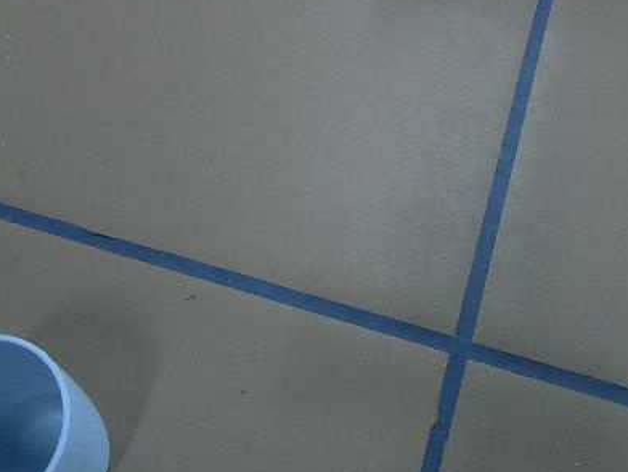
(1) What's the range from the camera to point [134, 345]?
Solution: about 0.435 metres
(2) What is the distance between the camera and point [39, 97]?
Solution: about 0.508 metres
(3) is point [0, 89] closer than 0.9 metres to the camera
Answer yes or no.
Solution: yes
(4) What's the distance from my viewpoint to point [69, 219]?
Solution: about 0.469 metres
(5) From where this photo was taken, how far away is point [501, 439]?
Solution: about 0.406 metres
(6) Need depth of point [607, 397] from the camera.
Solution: about 0.412 metres
